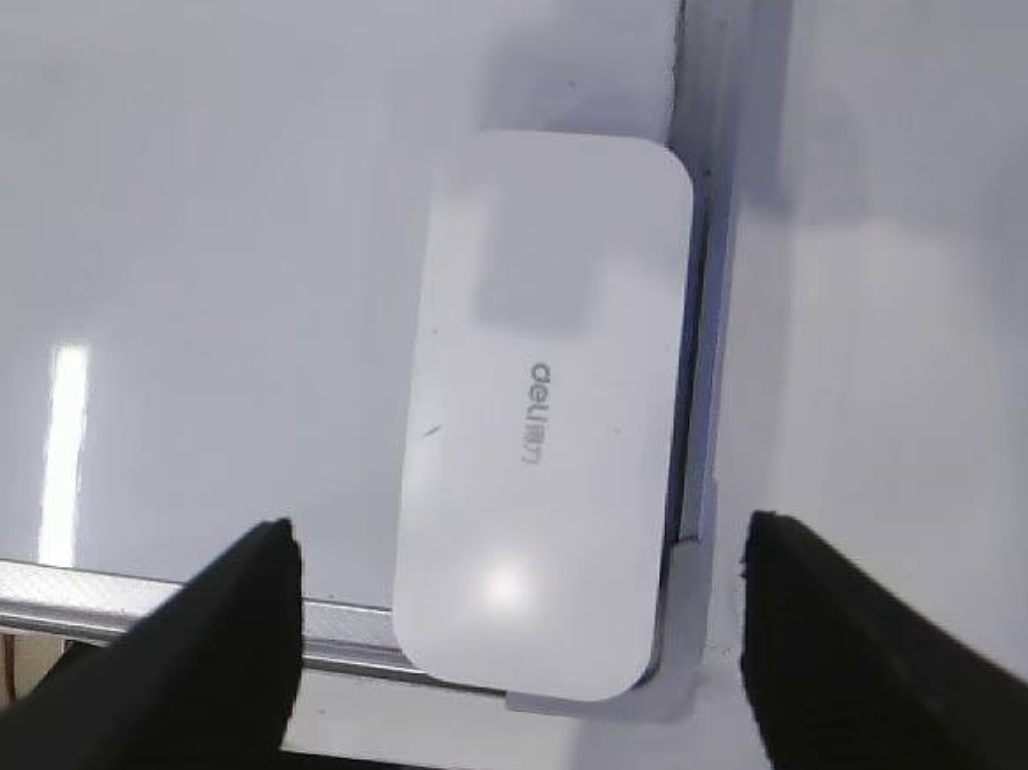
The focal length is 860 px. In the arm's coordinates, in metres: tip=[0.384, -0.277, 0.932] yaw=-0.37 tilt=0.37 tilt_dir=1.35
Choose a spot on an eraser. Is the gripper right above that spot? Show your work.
Eraser: pixel (540, 414)
Where the gripper would land: (532, 475)
Offset right in the picture ≈ 0.002 m
Offset up in the picture ≈ 0.015 m
Picture right, in the arm's axes = (cos(yaw), sin(yaw)) = (cos(-0.37), sin(-0.37)) = (0.932, -0.362)
Picture up, in the arm's axes = (-sin(yaw), cos(yaw)) = (0.362, 0.932)
Move = offset right · picture right + offset up · picture up = 0.002 · (0.932, -0.362) + 0.015 · (0.362, 0.932) = (0.007, 0.013) m
Goal = tip + move = (0.384, -0.277) + (0.007, 0.013) = (0.391, -0.264) m
Length of the move = √(0.007² + 0.013²) = 0.015 m
Lined up (within 0.02 m)? 0.015 < 0.02, so yes
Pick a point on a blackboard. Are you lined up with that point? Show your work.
Blackboard: pixel (205, 266)
Where the gripper would land: (532, 475)
Offset right in the picture ≈ -0.093 m
Offset up in the picture ≈ 0.054 m
Picture right, in the arm's axes = (cos(yaw), sin(yaw)) = (cos(-0.37), sin(-0.37)) = (0.932, -0.362)
Picture up, in the arm's axes = (-sin(yaw), cos(yaw)) = (0.362, 0.932)
Move = offset right · picture right + offset up · picture up = -0.093 · (0.932, -0.362) + 0.054 · (0.362, 0.932) = (-0.067, 0.084) m
Goal = tip + move = (0.384, -0.277) + (-0.067, 0.084) = (0.317, -0.193) m
Length of the move = √((-0.067)² + 0.084²) = 0.107 m
Lined up (within 0.02 m)? 0.107 ≥ 0.02, so no
